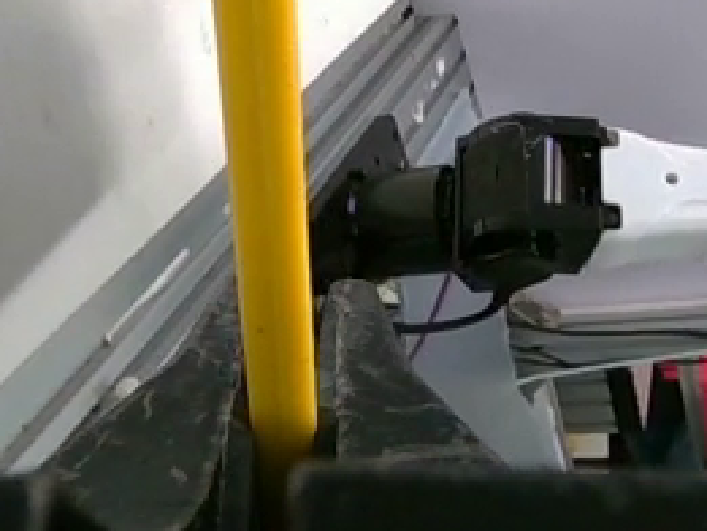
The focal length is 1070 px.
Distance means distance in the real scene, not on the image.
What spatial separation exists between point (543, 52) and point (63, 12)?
1.686 ft

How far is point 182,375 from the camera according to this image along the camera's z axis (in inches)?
4.19

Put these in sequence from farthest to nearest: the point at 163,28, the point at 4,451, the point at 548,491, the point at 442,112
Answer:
the point at 442,112 > the point at 163,28 > the point at 4,451 > the point at 548,491

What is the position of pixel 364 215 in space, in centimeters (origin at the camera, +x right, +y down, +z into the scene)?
(0.6, -2.9, 60.0)

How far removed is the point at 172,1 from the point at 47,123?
0.114 meters

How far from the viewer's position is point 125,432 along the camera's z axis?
3.61 inches

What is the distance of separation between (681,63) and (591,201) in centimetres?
32.9

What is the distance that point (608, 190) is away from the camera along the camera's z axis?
53.7 cm

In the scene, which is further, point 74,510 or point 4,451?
point 4,451

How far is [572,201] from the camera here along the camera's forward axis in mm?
535

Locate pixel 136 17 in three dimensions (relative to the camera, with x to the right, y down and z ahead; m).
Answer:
(-0.093, -0.107, 0.449)

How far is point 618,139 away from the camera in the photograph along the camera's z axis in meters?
0.547

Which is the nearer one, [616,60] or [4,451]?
[4,451]

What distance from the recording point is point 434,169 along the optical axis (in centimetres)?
59.5

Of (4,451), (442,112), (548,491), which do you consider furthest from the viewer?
(442,112)

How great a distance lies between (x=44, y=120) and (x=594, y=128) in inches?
11.41

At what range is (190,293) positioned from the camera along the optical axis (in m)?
0.474

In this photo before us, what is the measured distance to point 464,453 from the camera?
85 millimetres

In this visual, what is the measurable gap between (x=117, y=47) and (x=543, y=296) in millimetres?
564

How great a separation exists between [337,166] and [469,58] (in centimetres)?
28.2

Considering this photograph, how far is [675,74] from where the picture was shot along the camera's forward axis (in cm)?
81.7

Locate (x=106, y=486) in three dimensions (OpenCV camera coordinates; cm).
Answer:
(-1.8, 1.6, 7.9)
